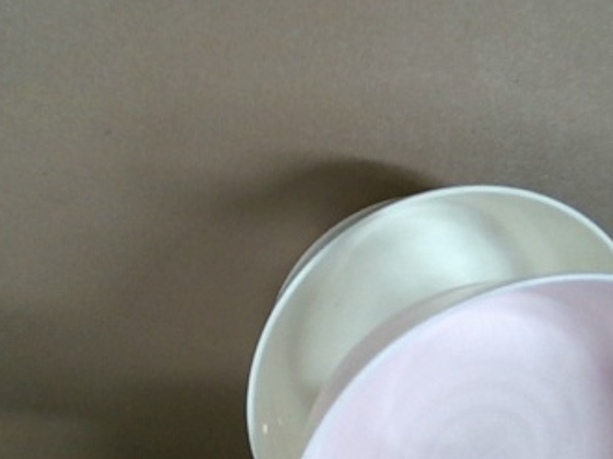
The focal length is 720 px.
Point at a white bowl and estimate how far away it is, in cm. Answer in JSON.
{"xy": [411, 249], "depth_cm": 21.1}
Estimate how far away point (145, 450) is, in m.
0.23
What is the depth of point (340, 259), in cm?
21.3
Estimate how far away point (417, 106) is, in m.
0.22
